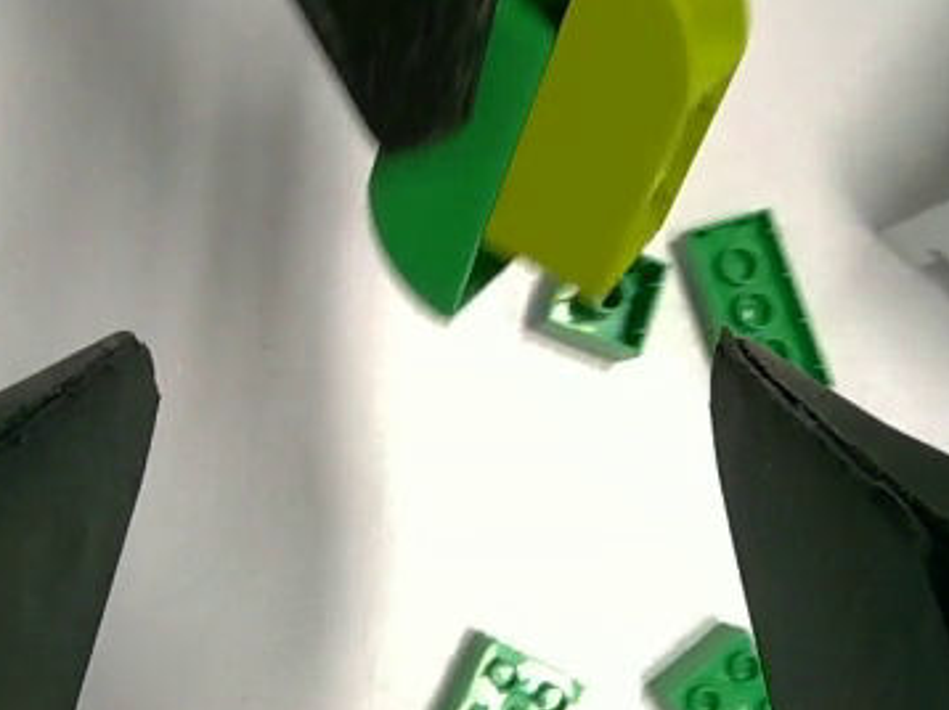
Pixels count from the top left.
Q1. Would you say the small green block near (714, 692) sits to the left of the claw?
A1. No

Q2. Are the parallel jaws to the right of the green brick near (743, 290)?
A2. No

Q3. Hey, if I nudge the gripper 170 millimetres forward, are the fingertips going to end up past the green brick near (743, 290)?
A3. Yes

